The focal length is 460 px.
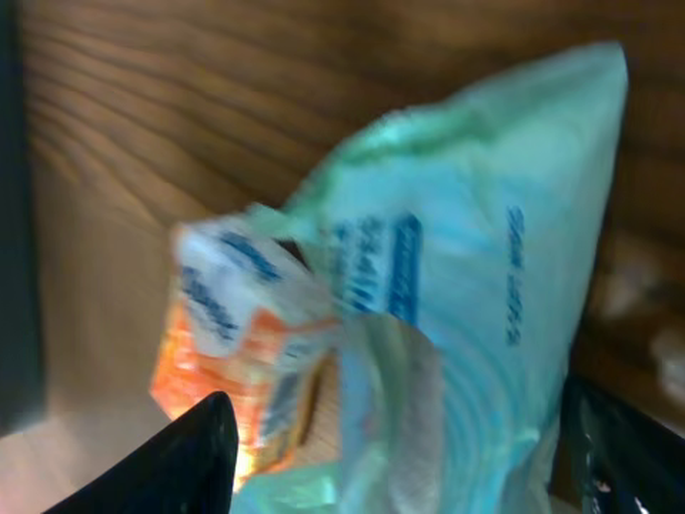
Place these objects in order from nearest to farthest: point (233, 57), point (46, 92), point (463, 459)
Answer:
point (463, 459), point (233, 57), point (46, 92)

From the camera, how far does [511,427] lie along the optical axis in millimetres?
75

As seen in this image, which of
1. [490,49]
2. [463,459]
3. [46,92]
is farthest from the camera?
[46,92]

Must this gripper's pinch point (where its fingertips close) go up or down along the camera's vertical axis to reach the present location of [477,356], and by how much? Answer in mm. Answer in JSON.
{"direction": "up", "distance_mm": 18}

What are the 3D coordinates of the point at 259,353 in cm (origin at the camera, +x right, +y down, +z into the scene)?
(-2.0, 2.4, 11.7)

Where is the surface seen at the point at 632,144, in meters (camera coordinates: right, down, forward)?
(0.056, -0.022, 0.084)

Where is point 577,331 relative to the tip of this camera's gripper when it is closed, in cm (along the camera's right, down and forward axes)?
(4.3, -1.8, 0.2)

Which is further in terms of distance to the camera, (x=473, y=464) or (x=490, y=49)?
(x=490, y=49)

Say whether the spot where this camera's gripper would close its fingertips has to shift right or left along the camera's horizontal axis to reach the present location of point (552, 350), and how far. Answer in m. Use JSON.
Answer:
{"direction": "right", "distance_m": 0.029}

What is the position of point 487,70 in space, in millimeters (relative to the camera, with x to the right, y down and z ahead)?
(32, -42, 101)

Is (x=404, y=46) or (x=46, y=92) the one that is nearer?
(x=404, y=46)

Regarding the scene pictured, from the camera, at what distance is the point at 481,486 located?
0.075m

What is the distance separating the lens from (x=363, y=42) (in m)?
0.122

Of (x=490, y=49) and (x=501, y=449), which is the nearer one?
(x=501, y=449)

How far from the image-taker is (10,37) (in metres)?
0.271

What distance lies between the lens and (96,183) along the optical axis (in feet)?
0.783

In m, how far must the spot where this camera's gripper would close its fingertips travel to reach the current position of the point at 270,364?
0.034

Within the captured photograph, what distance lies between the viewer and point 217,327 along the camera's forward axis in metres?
0.127

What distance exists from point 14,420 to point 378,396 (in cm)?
35.7

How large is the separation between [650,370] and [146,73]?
0.660 feet

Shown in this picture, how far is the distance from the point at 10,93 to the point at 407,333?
0.303 metres

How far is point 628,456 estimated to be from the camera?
0.063 m

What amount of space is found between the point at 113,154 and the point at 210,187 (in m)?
0.077

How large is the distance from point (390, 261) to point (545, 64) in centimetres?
5.5

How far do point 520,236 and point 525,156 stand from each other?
0.045 ft

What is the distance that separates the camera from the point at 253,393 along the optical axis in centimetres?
12.1

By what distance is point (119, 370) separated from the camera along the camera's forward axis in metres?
0.258
